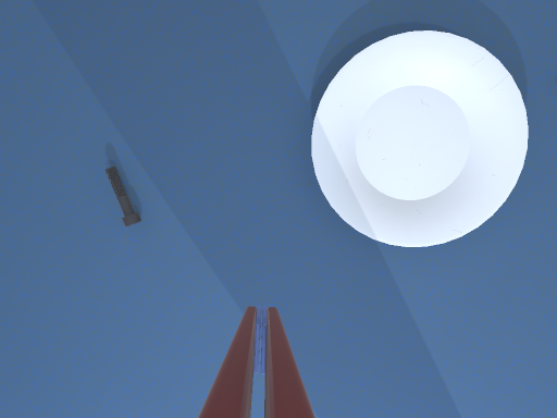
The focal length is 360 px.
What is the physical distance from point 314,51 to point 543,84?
157mm

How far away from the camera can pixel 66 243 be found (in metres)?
0.27

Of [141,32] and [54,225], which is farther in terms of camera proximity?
[54,225]

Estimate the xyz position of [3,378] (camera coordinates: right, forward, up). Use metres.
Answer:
(-0.225, 0.292, -0.139)

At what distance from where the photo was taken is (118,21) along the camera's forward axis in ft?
0.82

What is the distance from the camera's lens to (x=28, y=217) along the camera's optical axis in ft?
0.89

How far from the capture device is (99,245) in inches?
10.74

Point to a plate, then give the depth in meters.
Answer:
(419, 138), 0.247 meters

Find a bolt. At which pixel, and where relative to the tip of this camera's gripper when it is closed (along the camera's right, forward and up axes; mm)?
[123,198], offset (-105, 118, 54)

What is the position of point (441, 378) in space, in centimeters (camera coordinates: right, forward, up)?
(12.6, 27.5, -13.1)

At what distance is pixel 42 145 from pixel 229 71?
5.87 inches

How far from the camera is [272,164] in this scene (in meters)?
0.26

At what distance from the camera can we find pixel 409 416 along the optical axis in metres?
0.28

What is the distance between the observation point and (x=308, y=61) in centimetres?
24.8

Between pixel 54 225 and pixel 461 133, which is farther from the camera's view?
pixel 54 225

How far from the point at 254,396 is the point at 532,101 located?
29.9 cm

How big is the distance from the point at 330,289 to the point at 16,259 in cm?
24.4

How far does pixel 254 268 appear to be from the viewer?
27.0 centimetres
